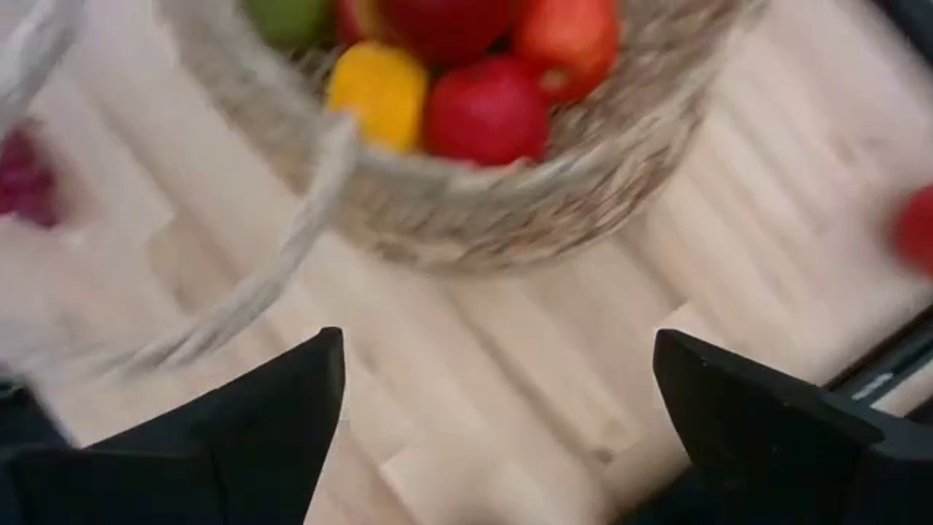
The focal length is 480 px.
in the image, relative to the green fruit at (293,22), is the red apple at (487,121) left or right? Right
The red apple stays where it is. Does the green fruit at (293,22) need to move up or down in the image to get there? Down
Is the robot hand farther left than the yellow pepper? No
